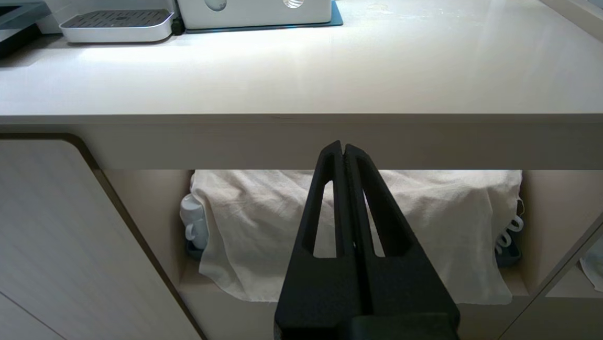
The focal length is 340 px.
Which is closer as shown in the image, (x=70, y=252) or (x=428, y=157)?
(x=428, y=157)

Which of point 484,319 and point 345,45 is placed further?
point 484,319

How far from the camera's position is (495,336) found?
2.927 feet

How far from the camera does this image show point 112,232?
0.618 meters

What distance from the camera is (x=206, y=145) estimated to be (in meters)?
0.472

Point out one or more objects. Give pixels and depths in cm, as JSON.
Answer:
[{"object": "counter", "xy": [314, 81], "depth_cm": 48.7}, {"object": "white cloth", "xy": [250, 227], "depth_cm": 77.3}]

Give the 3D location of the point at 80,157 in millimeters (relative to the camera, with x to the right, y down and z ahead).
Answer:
(-312, -18, 492)

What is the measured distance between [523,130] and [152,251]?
26.33 inches

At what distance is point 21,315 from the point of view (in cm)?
90.4

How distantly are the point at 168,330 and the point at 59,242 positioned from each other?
412 mm

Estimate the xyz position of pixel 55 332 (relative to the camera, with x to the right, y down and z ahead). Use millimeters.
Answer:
(-689, 454, 977)

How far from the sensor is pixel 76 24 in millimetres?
620

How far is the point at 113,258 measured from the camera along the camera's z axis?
0.681 meters

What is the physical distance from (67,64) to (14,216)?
27.9 centimetres

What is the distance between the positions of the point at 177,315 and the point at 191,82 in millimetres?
612

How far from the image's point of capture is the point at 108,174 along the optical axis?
1.791 feet

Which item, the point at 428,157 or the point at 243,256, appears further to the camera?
the point at 243,256

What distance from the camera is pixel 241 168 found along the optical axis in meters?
0.499
